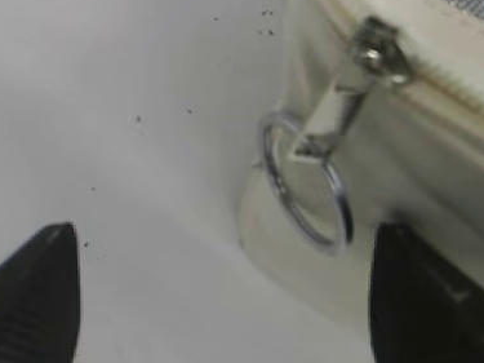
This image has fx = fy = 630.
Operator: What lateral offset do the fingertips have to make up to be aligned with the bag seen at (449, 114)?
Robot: 3.3 cm to the right
